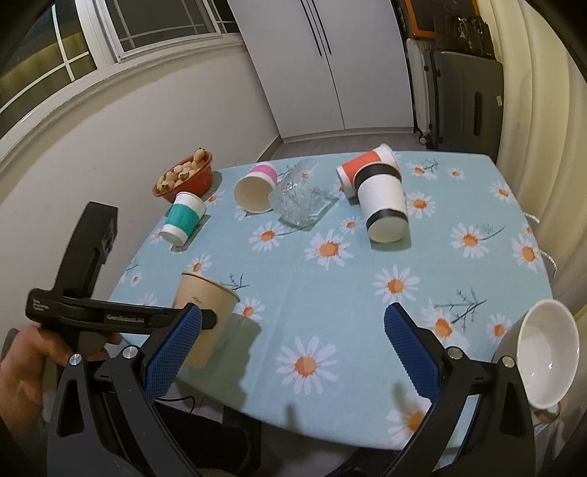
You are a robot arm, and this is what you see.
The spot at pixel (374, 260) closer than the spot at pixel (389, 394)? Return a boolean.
False
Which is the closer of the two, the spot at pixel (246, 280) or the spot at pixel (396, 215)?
The spot at pixel (396, 215).
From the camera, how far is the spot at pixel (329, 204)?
36.4 centimetres.
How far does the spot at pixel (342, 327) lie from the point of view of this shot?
22.7 centimetres.
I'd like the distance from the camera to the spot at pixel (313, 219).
35.2 centimetres.
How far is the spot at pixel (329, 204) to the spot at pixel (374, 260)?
13.4 centimetres.
